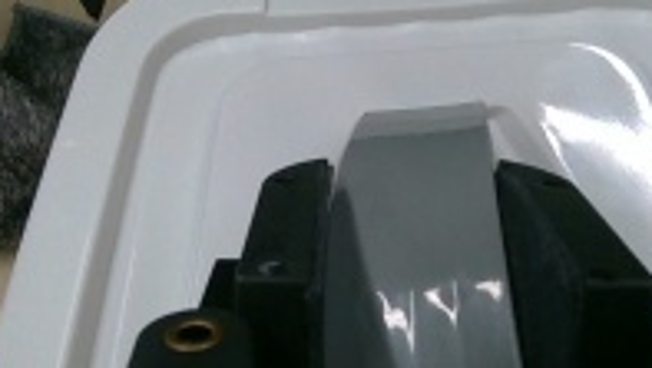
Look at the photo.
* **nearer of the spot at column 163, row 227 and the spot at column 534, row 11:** The spot at column 163, row 227
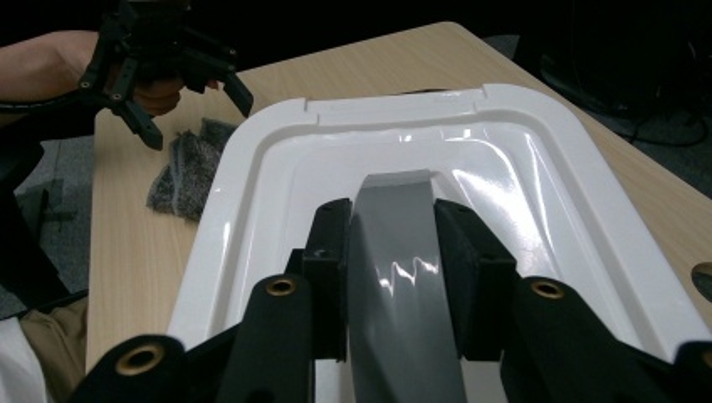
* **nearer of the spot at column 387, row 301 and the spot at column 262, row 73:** The spot at column 387, row 301
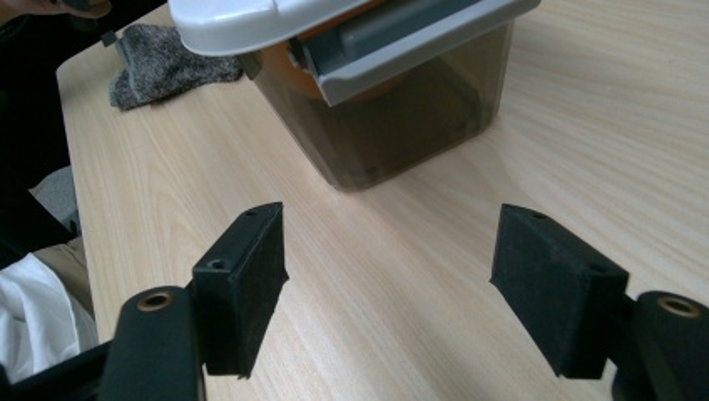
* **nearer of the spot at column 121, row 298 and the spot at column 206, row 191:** The spot at column 121, row 298
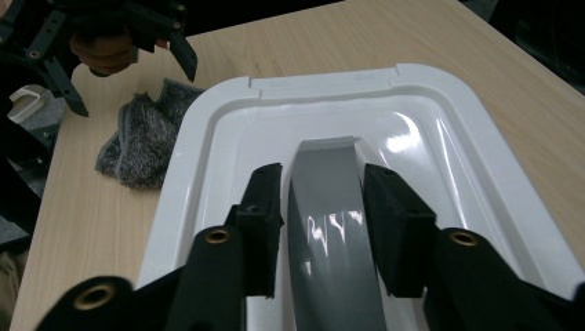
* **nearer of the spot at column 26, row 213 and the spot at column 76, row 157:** The spot at column 76, row 157
